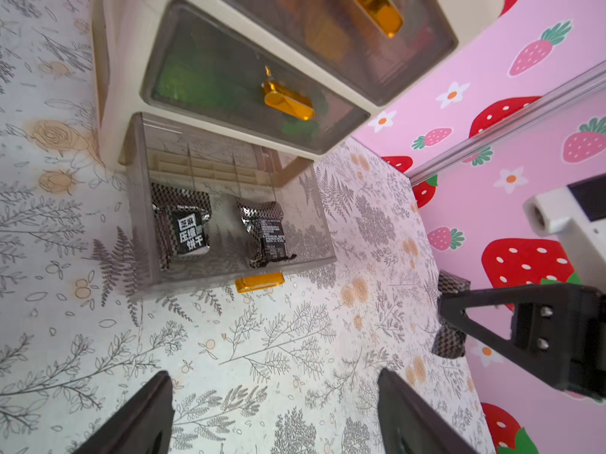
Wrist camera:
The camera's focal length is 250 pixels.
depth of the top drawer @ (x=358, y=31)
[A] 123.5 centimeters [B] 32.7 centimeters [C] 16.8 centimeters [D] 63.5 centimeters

C

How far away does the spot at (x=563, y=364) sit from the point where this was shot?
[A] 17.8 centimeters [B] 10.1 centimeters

A

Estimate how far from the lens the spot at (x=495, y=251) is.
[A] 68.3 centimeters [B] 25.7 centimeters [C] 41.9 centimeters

A

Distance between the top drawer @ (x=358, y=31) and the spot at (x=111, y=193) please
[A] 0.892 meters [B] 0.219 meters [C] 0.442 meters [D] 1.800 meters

B

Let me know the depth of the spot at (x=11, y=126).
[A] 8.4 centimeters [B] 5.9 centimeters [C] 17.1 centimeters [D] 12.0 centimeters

C

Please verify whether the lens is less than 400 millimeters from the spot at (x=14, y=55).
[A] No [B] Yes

B

